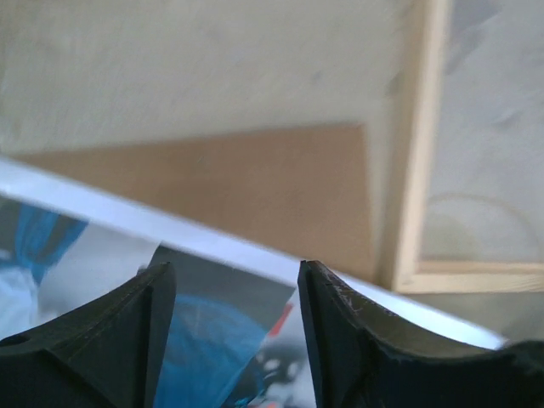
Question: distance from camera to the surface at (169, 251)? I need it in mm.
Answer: Approx. 206 mm.

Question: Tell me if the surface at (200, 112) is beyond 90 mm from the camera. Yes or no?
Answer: Yes.

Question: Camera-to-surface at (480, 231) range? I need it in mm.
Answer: Approx. 287 mm.

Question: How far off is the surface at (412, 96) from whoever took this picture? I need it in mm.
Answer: Approx. 239 mm.

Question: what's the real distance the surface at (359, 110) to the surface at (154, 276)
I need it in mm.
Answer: Approx. 177 mm.

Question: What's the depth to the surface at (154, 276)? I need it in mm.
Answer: Approx. 118 mm.

